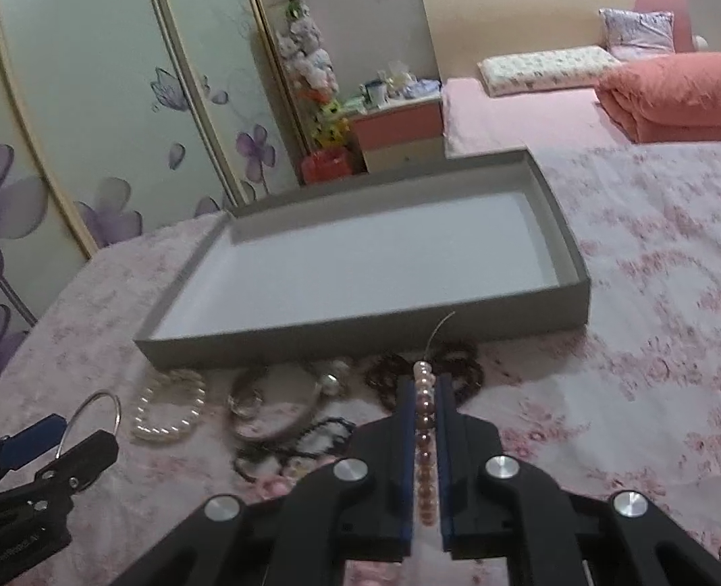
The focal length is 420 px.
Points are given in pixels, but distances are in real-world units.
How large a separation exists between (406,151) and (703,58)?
1.448 meters

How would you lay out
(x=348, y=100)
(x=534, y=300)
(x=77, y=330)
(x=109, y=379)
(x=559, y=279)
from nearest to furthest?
(x=534, y=300) → (x=559, y=279) → (x=109, y=379) → (x=77, y=330) → (x=348, y=100)

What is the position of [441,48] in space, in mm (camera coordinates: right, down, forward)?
(381, -1272, 1857)

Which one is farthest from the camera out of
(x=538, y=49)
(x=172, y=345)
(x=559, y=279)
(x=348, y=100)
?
(x=348, y=100)

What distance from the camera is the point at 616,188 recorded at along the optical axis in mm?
314

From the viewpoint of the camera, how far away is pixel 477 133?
1315mm

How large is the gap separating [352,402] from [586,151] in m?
0.364

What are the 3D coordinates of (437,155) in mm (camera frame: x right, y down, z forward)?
(373, -688, 1970)

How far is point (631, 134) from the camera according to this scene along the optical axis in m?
1.008

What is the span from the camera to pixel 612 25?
4.819ft

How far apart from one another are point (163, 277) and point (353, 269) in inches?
10.21

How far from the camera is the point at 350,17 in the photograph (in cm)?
189.3

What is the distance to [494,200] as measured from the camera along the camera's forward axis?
13.80 inches

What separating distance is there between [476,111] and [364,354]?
152.5 cm

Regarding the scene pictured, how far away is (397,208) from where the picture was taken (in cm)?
39.0

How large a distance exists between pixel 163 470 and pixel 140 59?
149.0 cm

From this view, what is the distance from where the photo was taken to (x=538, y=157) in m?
0.399

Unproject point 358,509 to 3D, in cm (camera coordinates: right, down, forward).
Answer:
(-0.2, 4.1, 7.1)

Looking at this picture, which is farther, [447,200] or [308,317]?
[447,200]

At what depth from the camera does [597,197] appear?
311mm

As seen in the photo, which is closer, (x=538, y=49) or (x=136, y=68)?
(x=136, y=68)

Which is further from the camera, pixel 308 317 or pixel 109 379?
pixel 109 379

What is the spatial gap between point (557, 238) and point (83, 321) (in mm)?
537
